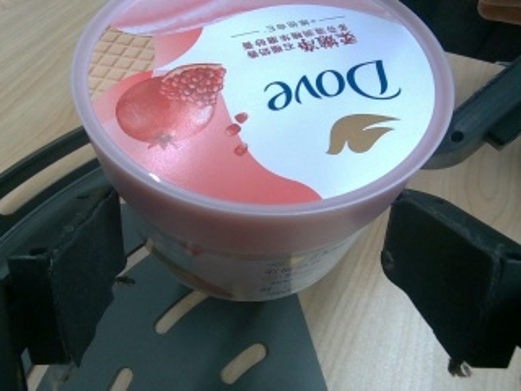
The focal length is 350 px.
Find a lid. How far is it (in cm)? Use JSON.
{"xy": [285, 108], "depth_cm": 7.3}
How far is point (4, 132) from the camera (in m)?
0.26
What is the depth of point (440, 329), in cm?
7.4
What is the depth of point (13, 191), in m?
0.21
